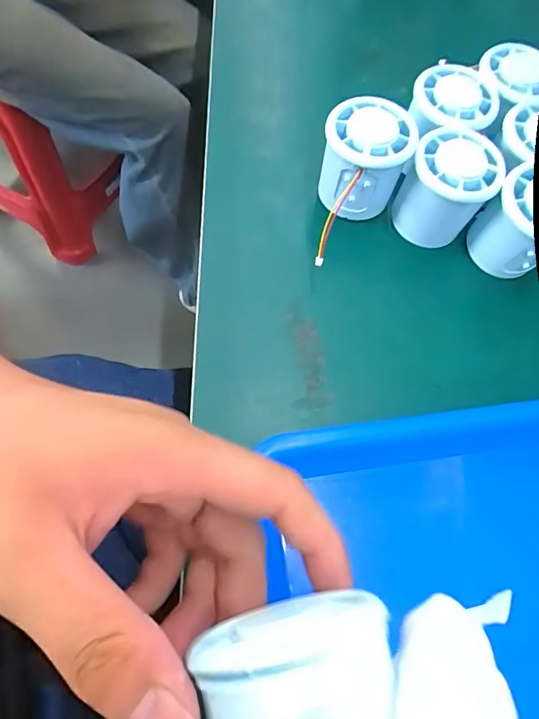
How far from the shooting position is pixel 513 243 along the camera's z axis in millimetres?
297

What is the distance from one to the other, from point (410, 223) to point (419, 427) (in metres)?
0.15

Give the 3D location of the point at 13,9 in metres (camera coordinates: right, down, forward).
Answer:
(-0.345, -0.472, 0.633)

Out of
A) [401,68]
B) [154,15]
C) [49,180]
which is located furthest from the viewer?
[49,180]

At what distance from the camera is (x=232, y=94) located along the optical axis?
38.5 cm

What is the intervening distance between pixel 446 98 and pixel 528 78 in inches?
2.85

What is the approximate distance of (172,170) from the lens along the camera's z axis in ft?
2.51

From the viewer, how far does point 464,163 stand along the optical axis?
293 millimetres

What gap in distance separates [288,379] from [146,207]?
659 millimetres

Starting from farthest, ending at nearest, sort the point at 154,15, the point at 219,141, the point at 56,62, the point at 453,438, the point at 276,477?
the point at 154,15, the point at 56,62, the point at 219,141, the point at 453,438, the point at 276,477

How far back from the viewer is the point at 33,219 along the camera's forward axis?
1.03m

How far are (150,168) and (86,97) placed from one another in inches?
5.26

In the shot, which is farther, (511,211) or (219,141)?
(219,141)

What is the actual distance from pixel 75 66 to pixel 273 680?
0.79 metres

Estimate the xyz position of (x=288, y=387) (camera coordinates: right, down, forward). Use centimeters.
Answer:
(1.1, 1.7, 28.4)

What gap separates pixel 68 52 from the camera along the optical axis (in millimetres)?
666

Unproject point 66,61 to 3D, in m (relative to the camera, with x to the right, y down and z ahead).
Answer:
(-0.286, -0.419, 0.660)

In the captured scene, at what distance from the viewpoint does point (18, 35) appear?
63.4cm

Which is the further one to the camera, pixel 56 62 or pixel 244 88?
pixel 56 62

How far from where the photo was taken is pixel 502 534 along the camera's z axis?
0.25 metres

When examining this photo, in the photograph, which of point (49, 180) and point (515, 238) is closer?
point (515, 238)

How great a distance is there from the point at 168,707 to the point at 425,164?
0.981 ft

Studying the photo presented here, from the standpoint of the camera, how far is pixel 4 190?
0.99m
